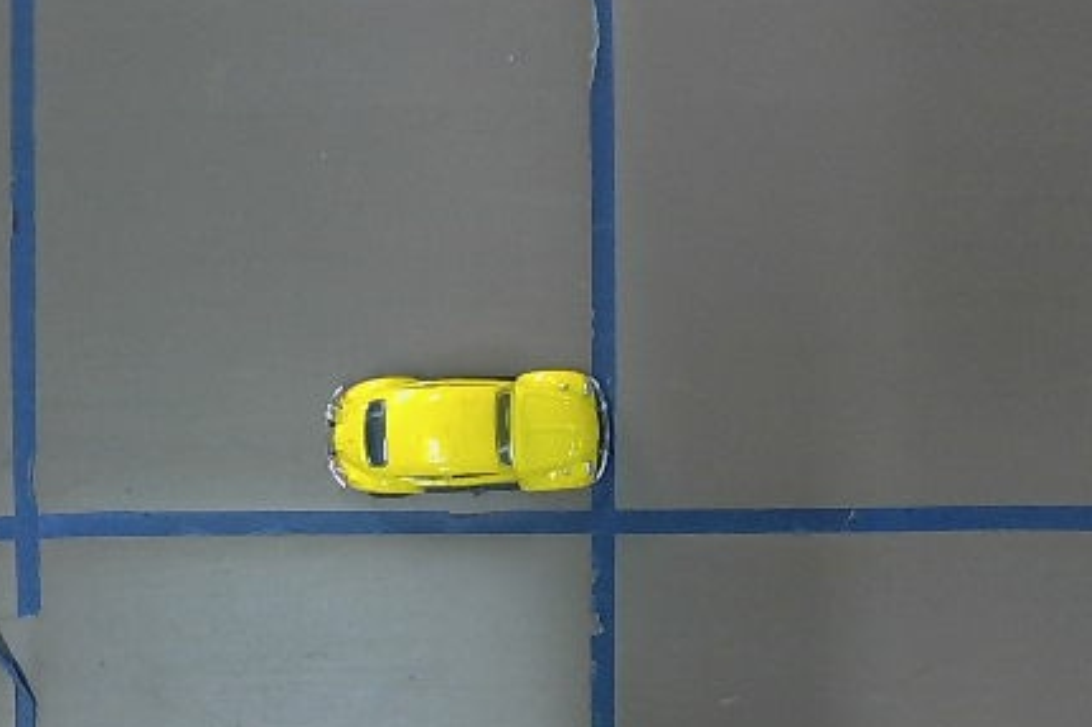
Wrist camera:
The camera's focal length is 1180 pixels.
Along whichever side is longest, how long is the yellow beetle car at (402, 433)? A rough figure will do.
11 cm
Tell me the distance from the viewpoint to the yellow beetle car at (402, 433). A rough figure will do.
45 cm
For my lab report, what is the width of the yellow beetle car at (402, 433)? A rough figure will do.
4 cm
